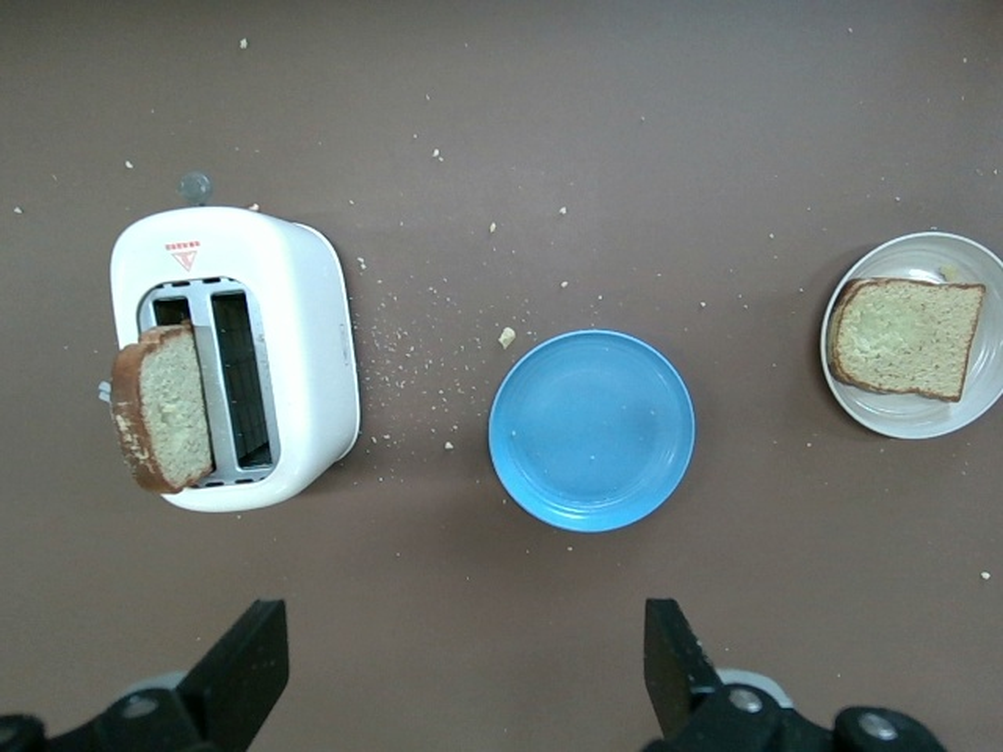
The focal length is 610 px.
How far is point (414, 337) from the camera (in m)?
0.591
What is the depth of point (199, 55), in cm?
55.2
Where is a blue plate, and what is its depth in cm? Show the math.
Location: (593, 426)
Edge pixels: (489, 431), (695, 431)
Size in pixels = 695 − 489 = 206 px
Real size ≈ 19.9 cm
Distance = focal length × real size ÷ size in pixels = 610 × 19.9 ÷ 206 = 58.9 cm
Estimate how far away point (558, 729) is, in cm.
65.1
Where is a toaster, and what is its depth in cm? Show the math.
Location: (256, 281)
Edge pixels: (218, 207), (256, 507)
Size in pixels = √((256 − 218)² + (507 − 207)²) = 302 px
Real size ≈ 21.5 cm
Distance = focal length × real size ÷ size in pixels = 610 × 21.5 ÷ 302 = 43.4 cm
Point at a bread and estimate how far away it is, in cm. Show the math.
Location: (900, 332)
Edge pixels: (832, 325), (970, 343)
Size in pixels = √((970 − 832)² + (343 − 325)²) = 139 px
Real size ≈ 13.6 cm
Distance = focal length × real size ÷ size in pixels = 610 × 13.6 ÷ 139 = 59.7 cm
